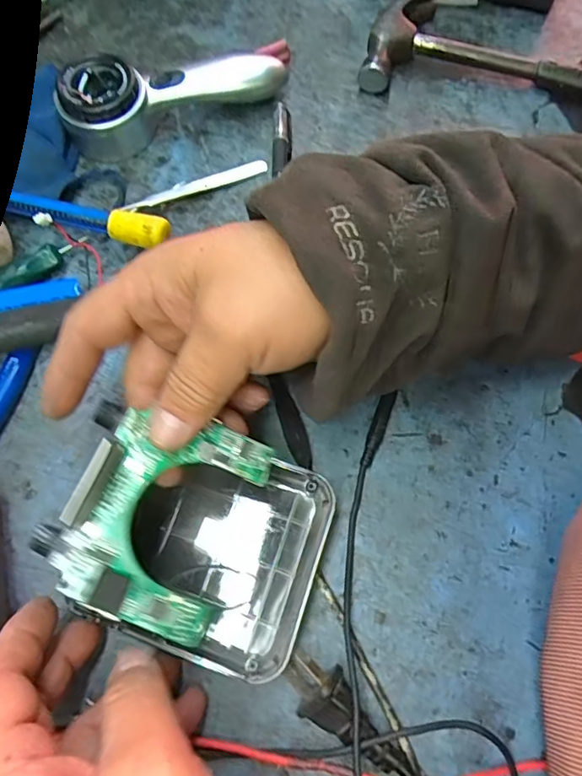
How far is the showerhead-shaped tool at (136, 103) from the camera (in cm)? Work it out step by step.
Edge pixels: (68, 135), (282, 59)
Real size across the line of sight ≈ 15.9 cm
Apparent size = √((282 − 68)² + (135 − 59)²) = 227 px
Focal length ≈ 540 px
Distance from the camera = focal length × real size / apparent size = 540 × 15.9 / 227 = 37.8 cm
